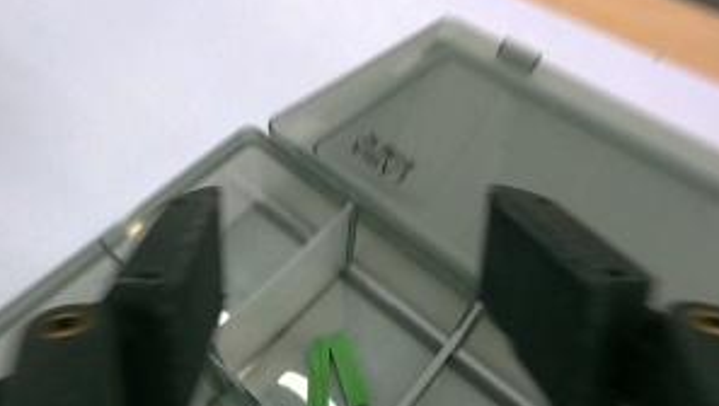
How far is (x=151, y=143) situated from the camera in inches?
9.03

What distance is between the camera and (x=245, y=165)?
0.190m

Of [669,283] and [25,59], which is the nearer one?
[669,283]

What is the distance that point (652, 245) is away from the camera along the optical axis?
0.212 metres

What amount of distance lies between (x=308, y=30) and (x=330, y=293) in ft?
0.510

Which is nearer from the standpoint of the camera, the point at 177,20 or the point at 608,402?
the point at 608,402

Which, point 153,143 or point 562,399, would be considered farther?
point 153,143

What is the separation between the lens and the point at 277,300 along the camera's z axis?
16.1 cm

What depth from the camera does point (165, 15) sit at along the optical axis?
28.3 cm

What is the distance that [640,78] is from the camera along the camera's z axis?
0.888 feet

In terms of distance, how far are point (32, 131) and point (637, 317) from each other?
0.817 feet

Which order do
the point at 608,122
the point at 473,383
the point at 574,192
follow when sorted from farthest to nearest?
the point at 608,122, the point at 574,192, the point at 473,383

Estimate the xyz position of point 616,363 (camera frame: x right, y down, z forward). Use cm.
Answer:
(3.6, 2.3, 7.8)

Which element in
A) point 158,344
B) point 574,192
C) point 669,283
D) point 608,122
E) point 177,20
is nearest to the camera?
point 158,344

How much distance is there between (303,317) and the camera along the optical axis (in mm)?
186

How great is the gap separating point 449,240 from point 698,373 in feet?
0.470

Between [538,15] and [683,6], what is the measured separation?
0.377ft

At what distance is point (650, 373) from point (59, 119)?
0.249 m

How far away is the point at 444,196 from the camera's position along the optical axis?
0.217 m

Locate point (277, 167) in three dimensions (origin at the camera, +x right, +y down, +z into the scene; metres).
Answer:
(-0.032, -0.013, 0.198)

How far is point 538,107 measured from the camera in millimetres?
251

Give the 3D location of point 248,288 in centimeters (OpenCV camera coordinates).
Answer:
(-4.1, 3.2, 19.2)

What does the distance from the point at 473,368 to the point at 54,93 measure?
226 millimetres
